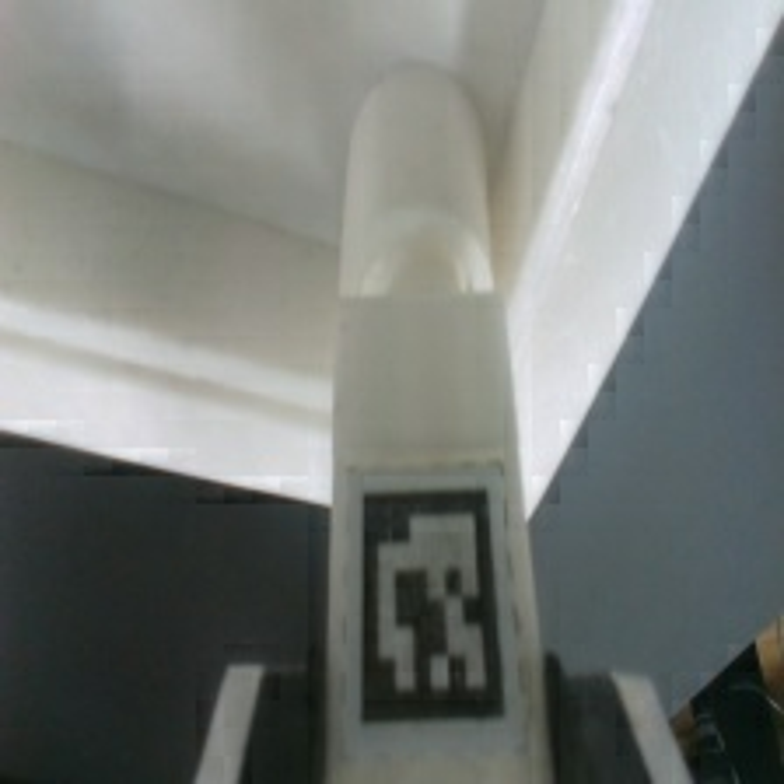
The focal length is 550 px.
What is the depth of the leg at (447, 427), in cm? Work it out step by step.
True span ≈ 2.5 cm
Opposite edges: (334, 427), (512, 427)
Span in the image = 512 - 334 = 178 px
Distance = focal length × true span / span in the image = 550 × 2.5 / 178 = 7.7 cm
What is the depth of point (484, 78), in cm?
12.1
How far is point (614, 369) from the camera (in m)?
0.171
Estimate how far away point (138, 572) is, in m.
0.229
